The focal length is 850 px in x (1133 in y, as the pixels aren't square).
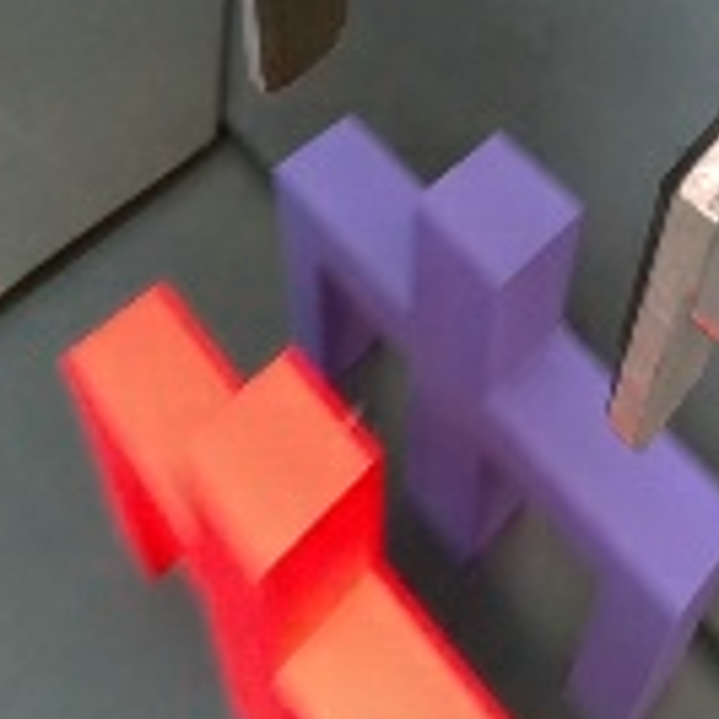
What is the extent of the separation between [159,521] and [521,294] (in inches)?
4.97

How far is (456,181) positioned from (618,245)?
86 mm

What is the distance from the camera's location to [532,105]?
11.67 inches

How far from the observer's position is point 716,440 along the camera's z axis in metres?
0.256

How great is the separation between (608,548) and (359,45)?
0.195 m

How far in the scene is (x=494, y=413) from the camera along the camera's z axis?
22.3cm

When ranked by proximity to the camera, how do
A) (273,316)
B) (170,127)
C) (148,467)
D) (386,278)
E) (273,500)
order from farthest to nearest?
(170,127), (273,316), (386,278), (148,467), (273,500)

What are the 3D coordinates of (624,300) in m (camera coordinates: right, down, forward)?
(0.087, -0.015, 0.274)

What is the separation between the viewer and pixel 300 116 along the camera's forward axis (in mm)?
353

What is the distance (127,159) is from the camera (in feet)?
1.150

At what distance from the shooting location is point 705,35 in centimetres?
26.6

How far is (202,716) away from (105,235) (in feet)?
0.536

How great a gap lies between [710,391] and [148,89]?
0.238 meters

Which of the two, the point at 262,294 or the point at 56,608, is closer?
the point at 56,608

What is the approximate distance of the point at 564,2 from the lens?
0.959 feet

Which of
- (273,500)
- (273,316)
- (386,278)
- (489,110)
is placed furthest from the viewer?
(273,316)

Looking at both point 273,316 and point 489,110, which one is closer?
point 489,110

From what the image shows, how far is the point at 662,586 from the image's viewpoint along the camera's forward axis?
196mm

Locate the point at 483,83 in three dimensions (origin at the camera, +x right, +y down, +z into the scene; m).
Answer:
(0.046, -0.075, 0.308)

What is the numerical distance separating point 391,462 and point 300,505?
0.129 metres

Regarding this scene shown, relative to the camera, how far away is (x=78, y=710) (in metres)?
0.254

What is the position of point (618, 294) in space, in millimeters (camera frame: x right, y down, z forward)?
(86, -16, 275)

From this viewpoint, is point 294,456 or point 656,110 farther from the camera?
point 656,110
